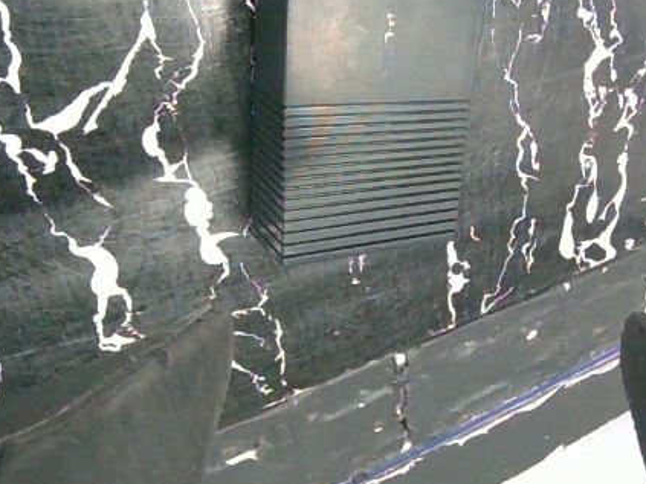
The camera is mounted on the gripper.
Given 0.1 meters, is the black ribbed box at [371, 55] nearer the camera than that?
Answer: No.
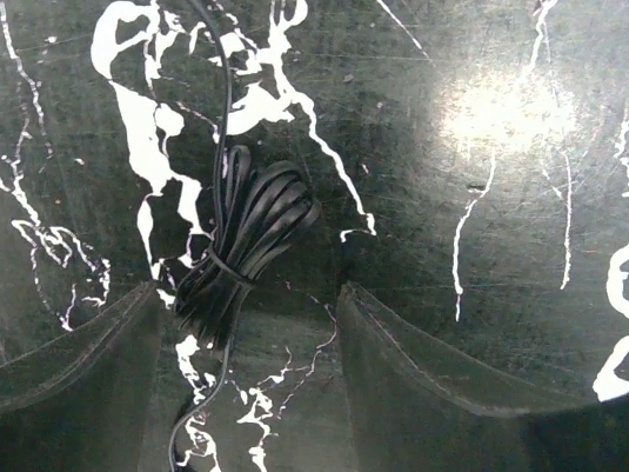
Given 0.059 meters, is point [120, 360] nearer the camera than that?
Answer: No.
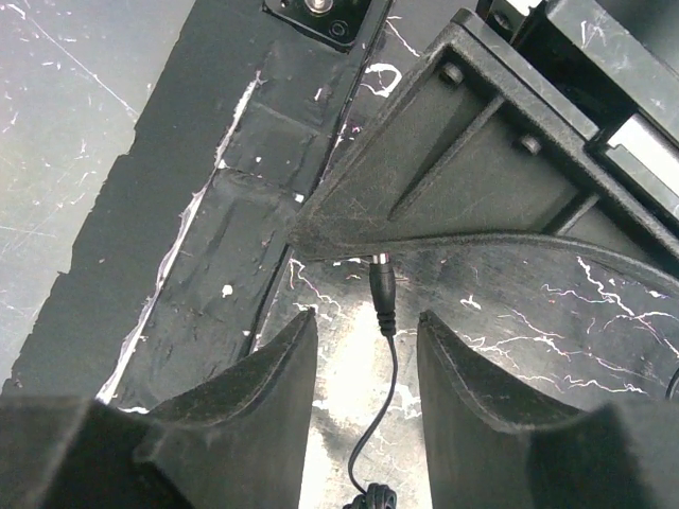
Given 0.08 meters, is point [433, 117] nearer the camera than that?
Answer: No.
